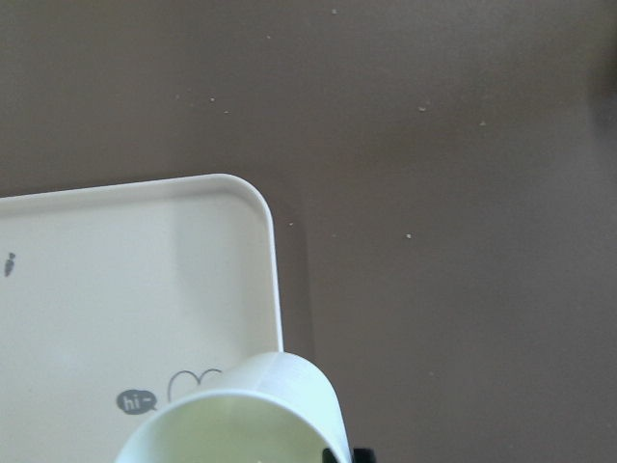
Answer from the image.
The distance between the lens and the point at [509, 429] is 25.2cm.
From the point at [361, 221] to the point at [174, 367] it is 15.2cm.
The point at [354, 171] lies at a distance from the point at [406, 14] of about 10.1cm.
The camera depth at the point at [361, 221] is 27.3cm.
